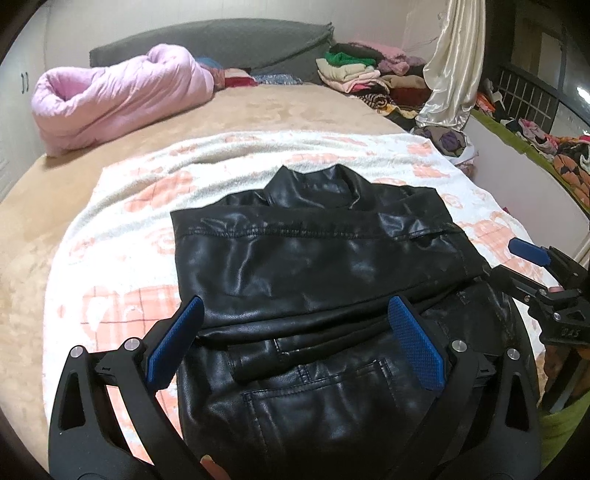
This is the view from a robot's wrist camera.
I want to know how far the spot at pixel (x=312, y=50) is from the camera. Use centimetres.
Answer:
146.7
depth check: the spot at pixel (x=226, y=91) vs the spot at pixel (x=235, y=140), which is farther
Answer:
spot at pixel (x=226, y=91)
Checking: how far is the spot at pixel (x=179, y=72) from my camera right now? Use centimetres.
Answer:
64.4
camera to the spot at pixel (x=398, y=109) distance pls
Use centimetres.
Answer:
142.0
distance from camera to the spot at pixel (x=130, y=216)? Use centimetres.
Answer:
30.6
